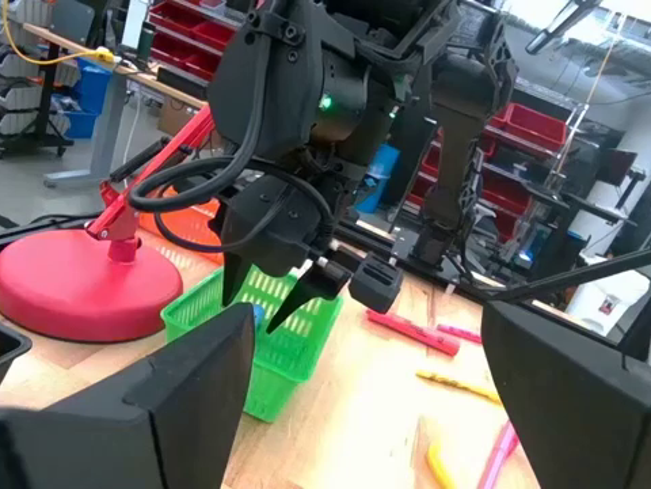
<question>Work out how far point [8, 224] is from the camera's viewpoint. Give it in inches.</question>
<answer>approx. 82.3 inches</answer>
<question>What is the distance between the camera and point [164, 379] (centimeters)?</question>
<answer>approx. 6.6 centimeters</answer>
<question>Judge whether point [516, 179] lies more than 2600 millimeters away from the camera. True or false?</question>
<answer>true</answer>
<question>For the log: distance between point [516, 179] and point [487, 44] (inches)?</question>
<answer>approx. 171.9 inches</answer>
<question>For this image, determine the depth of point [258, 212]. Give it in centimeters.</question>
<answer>approx. 27.1 centimeters</answer>
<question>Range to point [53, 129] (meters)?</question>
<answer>approx. 3.051 meters</answer>
